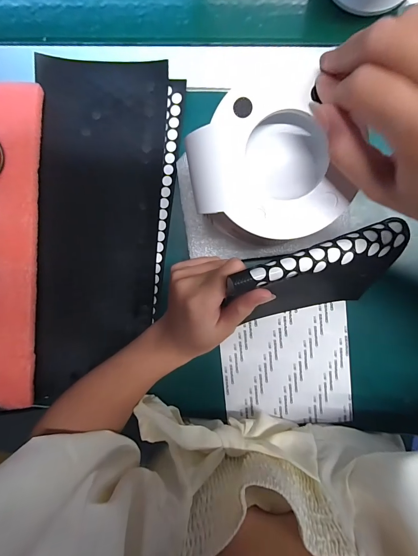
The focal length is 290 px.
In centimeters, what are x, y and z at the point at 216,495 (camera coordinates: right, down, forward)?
(0.6, 17.5, 23.5)

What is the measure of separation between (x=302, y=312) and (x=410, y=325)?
11.7cm

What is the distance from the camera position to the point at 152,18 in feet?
0.957

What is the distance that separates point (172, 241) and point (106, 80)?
17.1 centimetres

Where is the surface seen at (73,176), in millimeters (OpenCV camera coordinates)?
(-140, -106, 303)

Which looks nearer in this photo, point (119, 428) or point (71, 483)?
point (71, 483)

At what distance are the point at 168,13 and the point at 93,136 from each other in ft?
0.464

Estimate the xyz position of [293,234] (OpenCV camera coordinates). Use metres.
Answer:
(0.051, -0.027, 0.178)

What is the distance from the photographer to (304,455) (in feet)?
0.820

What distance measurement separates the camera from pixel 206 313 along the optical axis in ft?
0.660

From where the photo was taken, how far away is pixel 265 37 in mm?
291

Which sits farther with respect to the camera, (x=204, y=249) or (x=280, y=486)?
(x=204, y=249)

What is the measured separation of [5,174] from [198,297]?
9.60 inches

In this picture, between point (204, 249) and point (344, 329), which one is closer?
point (204, 249)

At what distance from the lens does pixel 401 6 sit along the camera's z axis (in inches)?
11.11

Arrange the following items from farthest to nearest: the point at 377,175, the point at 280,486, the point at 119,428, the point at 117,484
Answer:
the point at 119,428, the point at 117,484, the point at 280,486, the point at 377,175

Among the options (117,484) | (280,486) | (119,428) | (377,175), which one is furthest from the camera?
(119,428)

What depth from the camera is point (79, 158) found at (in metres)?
0.302

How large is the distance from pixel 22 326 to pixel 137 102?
255 mm

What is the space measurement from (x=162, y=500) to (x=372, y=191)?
0.254m

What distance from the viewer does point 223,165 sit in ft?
0.571

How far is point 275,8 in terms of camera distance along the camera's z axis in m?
0.280

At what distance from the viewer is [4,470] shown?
22.9 cm
